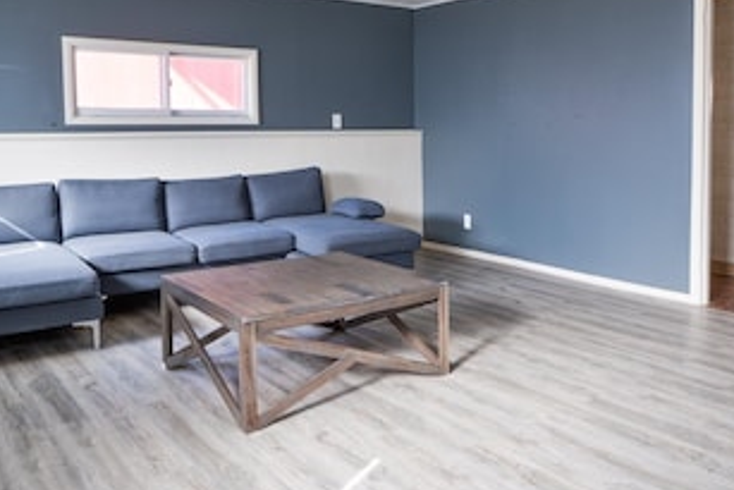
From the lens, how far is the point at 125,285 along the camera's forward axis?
4.43 m

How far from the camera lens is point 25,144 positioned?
16.3ft

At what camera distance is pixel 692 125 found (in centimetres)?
421

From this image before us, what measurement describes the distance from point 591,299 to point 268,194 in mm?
2610

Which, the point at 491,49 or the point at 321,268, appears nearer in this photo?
the point at 321,268

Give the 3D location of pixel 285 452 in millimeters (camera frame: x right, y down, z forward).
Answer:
(-280, 753, 2727)

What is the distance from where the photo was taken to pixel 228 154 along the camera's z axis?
570 cm

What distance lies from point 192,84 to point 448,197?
247 cm

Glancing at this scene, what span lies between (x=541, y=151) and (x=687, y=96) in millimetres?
1369

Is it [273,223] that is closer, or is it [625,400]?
[625,400]

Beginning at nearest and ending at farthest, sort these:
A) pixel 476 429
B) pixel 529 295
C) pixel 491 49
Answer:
pixel 476 429 → pixel 529 295 → pixel 491 49

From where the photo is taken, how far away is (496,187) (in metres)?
5.86

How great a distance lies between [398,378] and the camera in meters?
3.37

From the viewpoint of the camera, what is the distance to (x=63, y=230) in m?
4.84

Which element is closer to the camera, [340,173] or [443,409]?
[443,409]

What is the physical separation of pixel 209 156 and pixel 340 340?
233 cm

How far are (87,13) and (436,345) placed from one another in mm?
3478

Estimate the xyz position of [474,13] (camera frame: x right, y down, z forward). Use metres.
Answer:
(0.96, -2.06, 5.80)

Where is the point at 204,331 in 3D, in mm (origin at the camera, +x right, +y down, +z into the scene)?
(-923, 479, 4289)

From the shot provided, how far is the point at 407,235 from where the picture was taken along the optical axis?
5019mm

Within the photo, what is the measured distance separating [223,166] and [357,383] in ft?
9.49

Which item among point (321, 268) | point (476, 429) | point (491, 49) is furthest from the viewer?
point (491, 49)

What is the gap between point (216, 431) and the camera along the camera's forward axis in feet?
9.67
